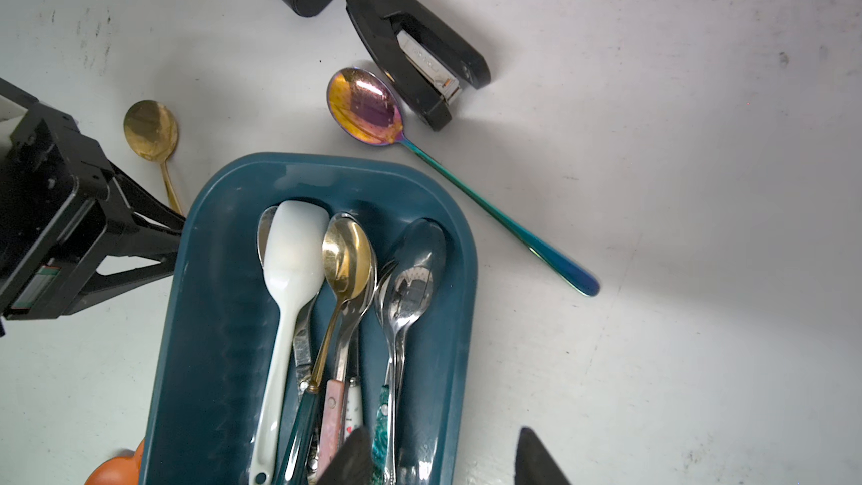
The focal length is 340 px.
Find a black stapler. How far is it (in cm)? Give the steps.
Pixel: (423, 55)
Opposite edges: (382, 70), (436, 16)
Apparent span = √((436 − 382)² + (70 − 16)²) = 76 px
Physical span ≈ 4.5 cm
Depth = focal length × physical span / apparent span = 340 × 4.5 / 76 = 20.1 cm
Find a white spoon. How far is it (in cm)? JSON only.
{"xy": [293, 270], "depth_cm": 21.5}
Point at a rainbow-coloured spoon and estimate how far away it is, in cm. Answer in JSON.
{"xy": [363, 105], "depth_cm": 21.9}
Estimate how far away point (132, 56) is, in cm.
28.8
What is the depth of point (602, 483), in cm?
18.8
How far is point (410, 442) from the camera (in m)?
0.211
